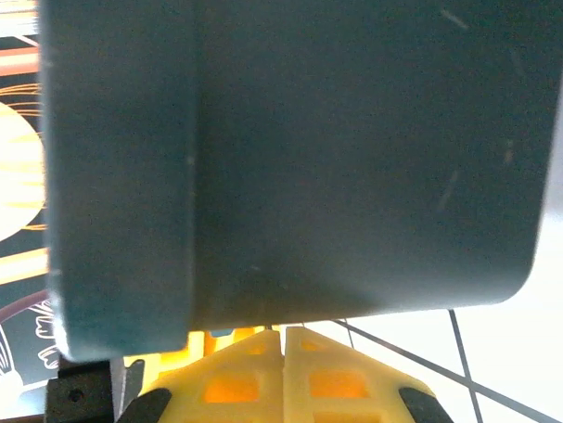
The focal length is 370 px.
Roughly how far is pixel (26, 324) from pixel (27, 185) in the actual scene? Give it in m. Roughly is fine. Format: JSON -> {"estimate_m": 0.23}
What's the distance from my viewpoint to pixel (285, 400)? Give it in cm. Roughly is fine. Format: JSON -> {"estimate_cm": 6}
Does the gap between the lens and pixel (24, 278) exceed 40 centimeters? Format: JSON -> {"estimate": true}
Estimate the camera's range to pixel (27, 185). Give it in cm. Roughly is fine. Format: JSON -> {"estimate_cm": 62}
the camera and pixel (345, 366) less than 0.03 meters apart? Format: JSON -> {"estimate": false}
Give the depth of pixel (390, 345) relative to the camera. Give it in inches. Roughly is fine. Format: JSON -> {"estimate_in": 7}
